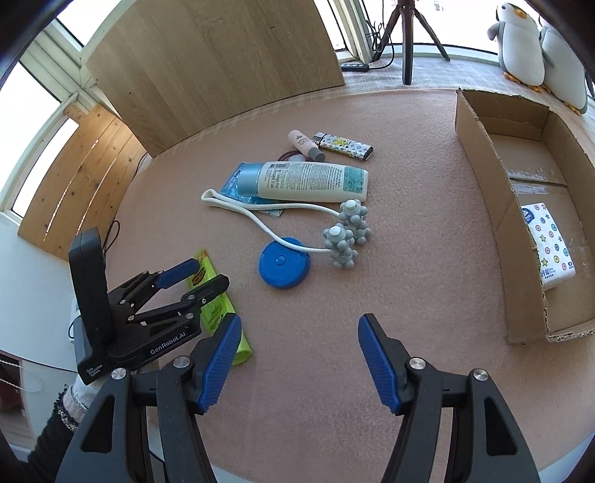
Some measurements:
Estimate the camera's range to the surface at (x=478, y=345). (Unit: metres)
Roughly 0.132 m
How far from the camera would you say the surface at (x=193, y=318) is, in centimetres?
Roughly 16.6 cm
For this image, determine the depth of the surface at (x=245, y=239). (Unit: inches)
Roughly 10.1 in
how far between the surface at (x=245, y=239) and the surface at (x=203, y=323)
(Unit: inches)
Roughly 4.3 in
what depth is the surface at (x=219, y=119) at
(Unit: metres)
Roughly 0.418 m
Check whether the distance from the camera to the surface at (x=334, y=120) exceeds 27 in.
No
